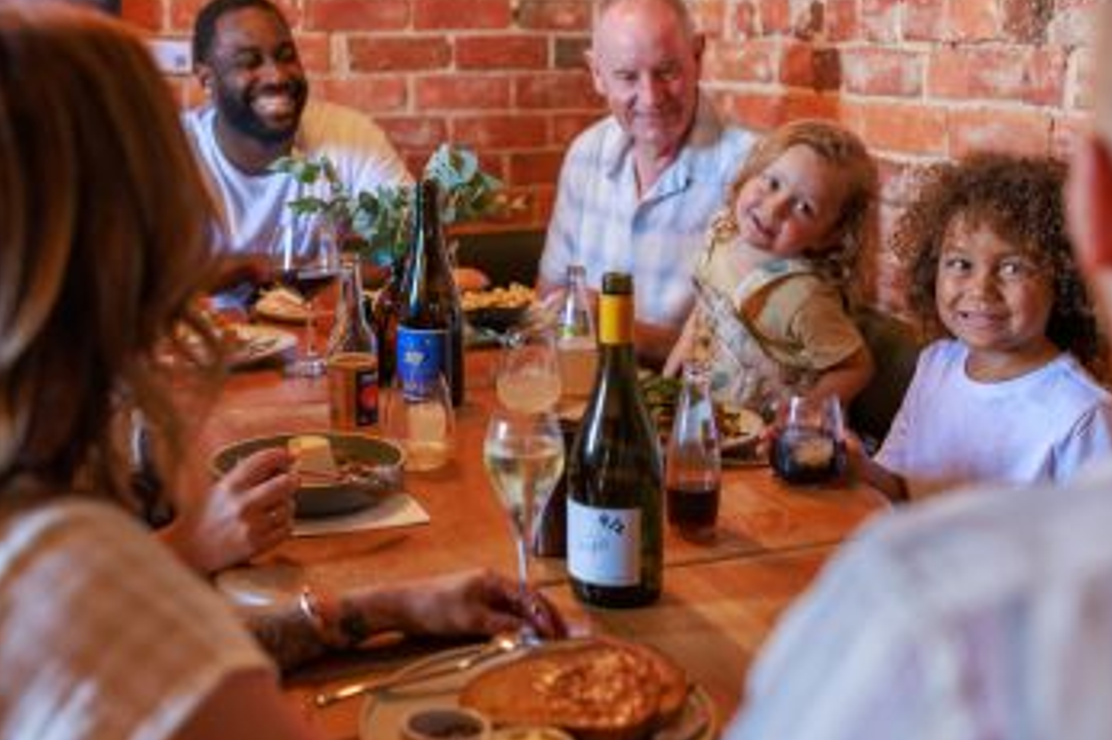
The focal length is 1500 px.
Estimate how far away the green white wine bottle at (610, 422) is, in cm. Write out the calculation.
Endpoints: (614, 271), (614, 608)
True span ≈ 31.3 cm
Span in pixels = 608 - 271 = 337 px
Depth = focal length × true span / span in pixels = 1500 × 31.3 / 337 = 139.3 cm
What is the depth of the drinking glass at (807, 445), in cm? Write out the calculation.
Endpoints: (804, 397), (804, 484)
True span ≈ 10.1 cm
Span in pixels = 484 - 397 = 87 px
Depth = focal length × true span / span in pixels = 1500 × 10.1 / 87 = 174.1 cm
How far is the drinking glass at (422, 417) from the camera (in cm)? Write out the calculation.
Endpoints: (418, 380), (418, 473)
True span ≈ 11.3 cm
Span in pixels = 473 - 380 = 93 px
Depth = focal length × true span / span in pixels = 1500 × 11.3 / 93 = 182.3 cm
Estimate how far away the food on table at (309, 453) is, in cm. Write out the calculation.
Endpoints: (290, 454), (334, 454)
True span ≈ 5.1 cm
Span in pixels = 334 - 290 = 44 px
Depth = focal length × true span / span in pixels = 1500 × 5.1 / 44 = 173.9 cm
